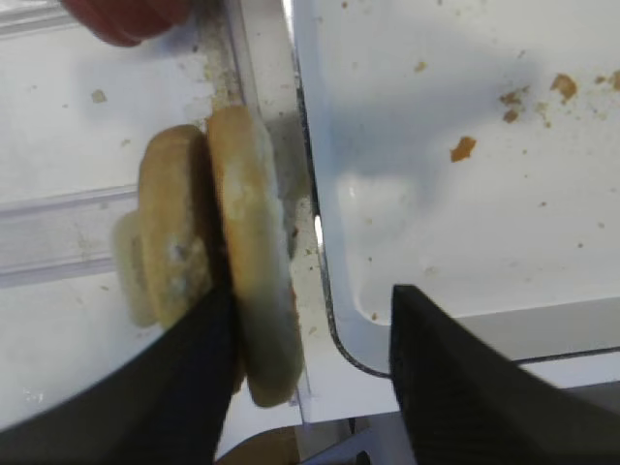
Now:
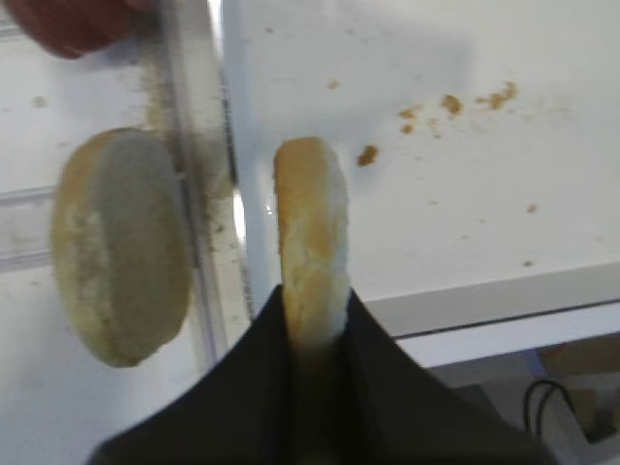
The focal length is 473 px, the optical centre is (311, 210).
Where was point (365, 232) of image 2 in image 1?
[456, 238]
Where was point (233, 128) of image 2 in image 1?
[308, 121]
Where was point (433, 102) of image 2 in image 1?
[542, 83]
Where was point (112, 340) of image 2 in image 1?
hidden
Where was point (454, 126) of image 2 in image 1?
[569, 112]
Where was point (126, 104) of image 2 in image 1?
[190, 96]
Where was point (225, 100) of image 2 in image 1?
[300, 89]
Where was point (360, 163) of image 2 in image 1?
[454, 158]
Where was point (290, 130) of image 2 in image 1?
[370, 121]
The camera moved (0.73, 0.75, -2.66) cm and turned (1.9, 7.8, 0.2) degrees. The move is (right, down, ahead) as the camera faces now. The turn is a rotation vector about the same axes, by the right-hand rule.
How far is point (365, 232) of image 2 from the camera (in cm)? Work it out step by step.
Same point in image 1: (456, 238)
Lens distortion: small
Corrected for the turn = (456, 238) rotated by (-1.9, -7.8, -0.2) degrees = (388, 252)
Disparity in x = 388 − 365 = 23 px
Pixels from centre = 388 − 311 = 77 px
Depth = (focal length × move right − pixels from centre × move ahead) ÷ disparity = (473 × 0.73 − 77 × (-2.66)) ÷ 23 = (345.29 − (-204.82)) ÷ 23 = 550.11 ÷ 23 = 23.9 cm
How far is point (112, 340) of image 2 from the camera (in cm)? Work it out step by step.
Same point in image 1: hidden, so can't triangulate
Estimated depth ≈ 15.0 cm
